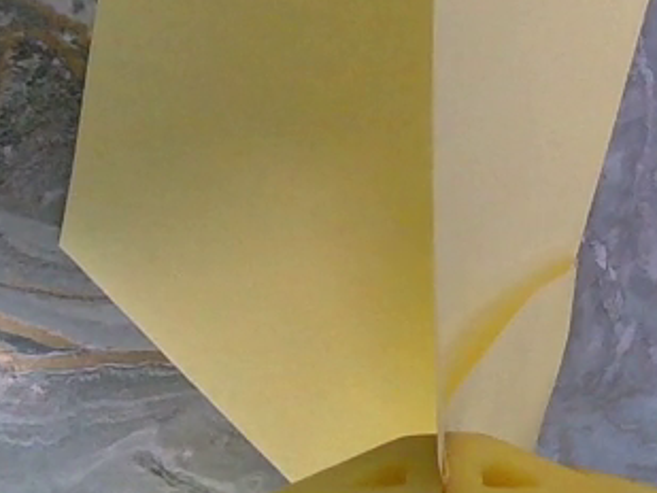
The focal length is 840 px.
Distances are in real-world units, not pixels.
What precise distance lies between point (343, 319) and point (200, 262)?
0.97 inches

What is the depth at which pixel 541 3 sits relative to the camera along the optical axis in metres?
0.139

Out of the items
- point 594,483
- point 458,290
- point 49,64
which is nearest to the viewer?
point 594,483

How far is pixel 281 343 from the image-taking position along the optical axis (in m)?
0.134

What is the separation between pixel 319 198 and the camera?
12.5 centimetres

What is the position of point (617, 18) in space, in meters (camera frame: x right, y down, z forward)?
(0.056, -0.044, 0.153)

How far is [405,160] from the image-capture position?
0.130 meters

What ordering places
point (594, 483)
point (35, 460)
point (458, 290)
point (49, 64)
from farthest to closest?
point (458, 290) > point (35, 460) > point (49, 64) > point (594, 483)

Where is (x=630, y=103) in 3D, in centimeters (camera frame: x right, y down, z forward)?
(6.3, -3.0, 16.7)

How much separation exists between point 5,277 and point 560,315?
0.117 meters

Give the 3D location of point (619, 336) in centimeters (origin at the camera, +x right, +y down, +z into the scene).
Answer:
(7.2, 2.2, 20.2)

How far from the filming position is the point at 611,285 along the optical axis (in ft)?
0.626

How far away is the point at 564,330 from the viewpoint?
0.187 metres

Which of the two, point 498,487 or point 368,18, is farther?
point 368,18

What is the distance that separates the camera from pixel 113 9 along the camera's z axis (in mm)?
105

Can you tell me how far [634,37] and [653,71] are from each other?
1.2cm

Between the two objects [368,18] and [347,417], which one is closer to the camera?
[368,18]

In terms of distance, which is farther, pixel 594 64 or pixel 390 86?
pixel 594 64

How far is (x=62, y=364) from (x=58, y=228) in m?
0.021

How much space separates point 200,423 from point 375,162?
52mm

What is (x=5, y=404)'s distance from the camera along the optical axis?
0.122m

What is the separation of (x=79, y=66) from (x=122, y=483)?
0.067 meters

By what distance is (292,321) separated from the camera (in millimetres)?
133
